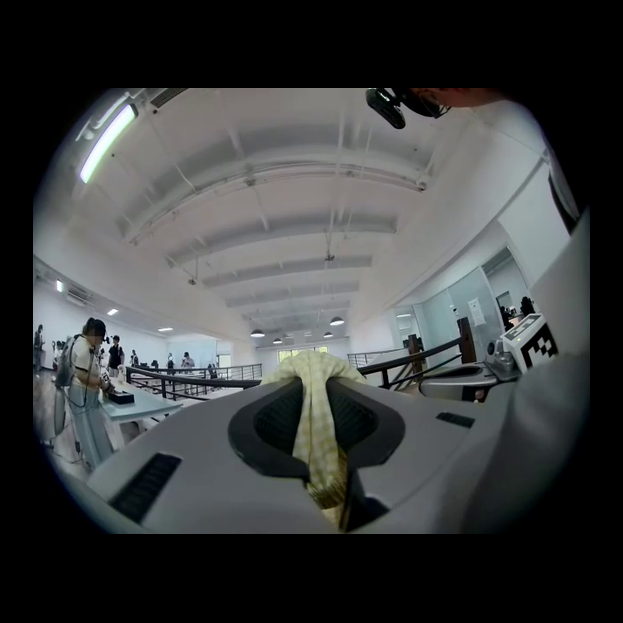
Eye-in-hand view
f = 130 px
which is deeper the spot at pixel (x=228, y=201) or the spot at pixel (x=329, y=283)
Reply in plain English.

Probably the spot at pixel (x=329, y=283).

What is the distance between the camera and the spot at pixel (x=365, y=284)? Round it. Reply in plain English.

Somewhere near 4.8m.

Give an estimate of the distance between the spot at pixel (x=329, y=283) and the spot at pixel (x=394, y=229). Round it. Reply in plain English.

Best guess: 2.9m.

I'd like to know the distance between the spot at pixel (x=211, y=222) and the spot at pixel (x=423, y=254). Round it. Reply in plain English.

I get 4.2m.

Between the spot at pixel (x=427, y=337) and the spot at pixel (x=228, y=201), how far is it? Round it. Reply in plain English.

I'd say 6.6m.

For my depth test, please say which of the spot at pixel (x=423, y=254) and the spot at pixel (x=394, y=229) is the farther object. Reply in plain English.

The spot at pixel (x=394, y=229) sits farther back.

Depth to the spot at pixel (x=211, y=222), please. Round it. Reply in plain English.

1.9m or so.

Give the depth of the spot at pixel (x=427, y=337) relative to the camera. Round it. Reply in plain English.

Estimated at 3.8m.

